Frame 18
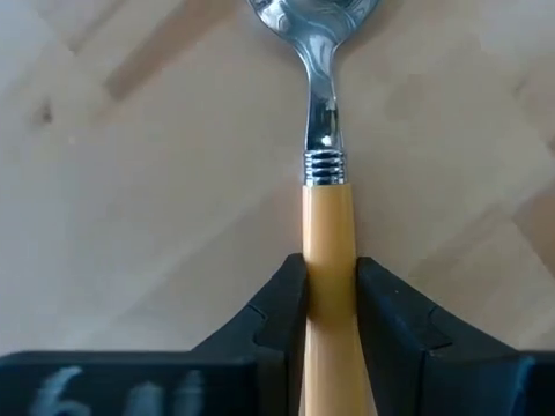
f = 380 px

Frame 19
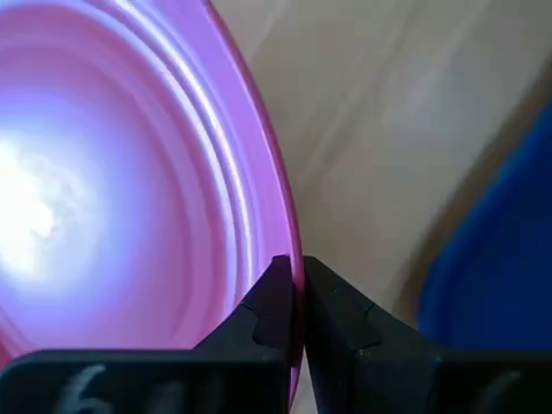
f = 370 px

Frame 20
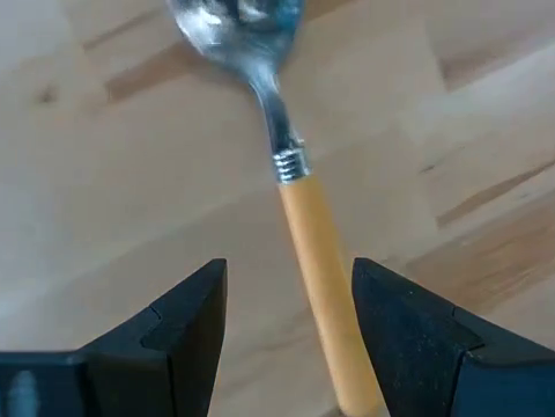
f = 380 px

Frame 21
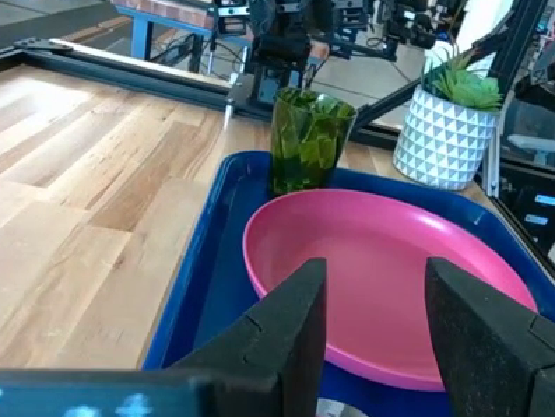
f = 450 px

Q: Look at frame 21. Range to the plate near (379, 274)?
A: Close to 413mm.
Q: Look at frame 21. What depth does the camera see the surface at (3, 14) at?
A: Depth: 3659mm.
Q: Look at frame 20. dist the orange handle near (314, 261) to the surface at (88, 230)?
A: Looks like 77mm.
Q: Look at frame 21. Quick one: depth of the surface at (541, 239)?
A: About 840mm.
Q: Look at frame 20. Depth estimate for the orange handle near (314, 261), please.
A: Close to 134mm.
